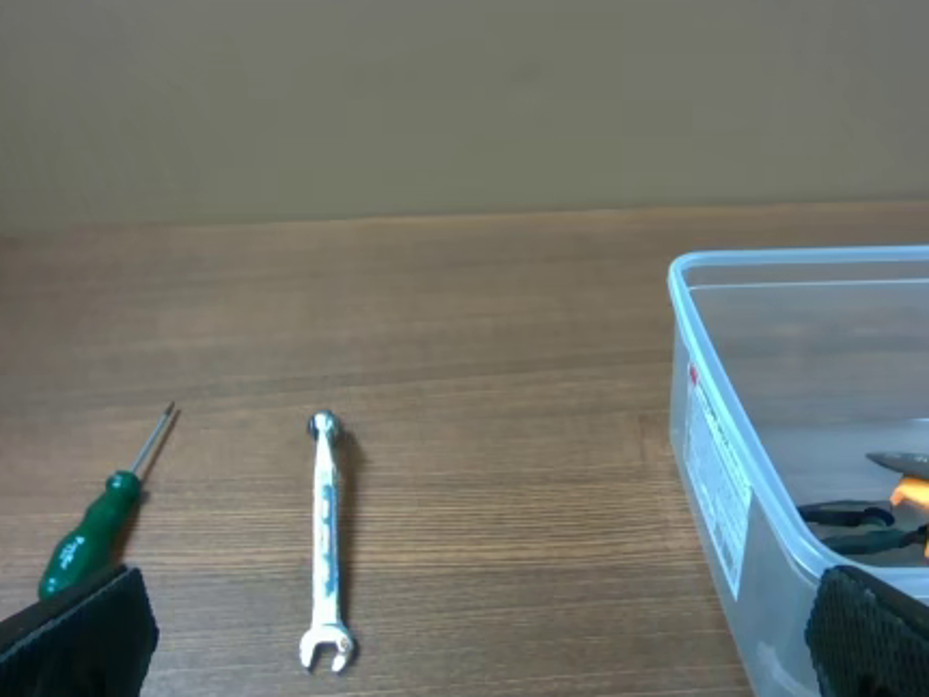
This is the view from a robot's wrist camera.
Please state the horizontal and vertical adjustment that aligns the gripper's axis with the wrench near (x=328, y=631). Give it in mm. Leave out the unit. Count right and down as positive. -61, 144
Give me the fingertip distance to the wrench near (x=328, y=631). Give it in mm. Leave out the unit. 199
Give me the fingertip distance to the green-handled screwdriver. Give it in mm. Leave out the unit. 268
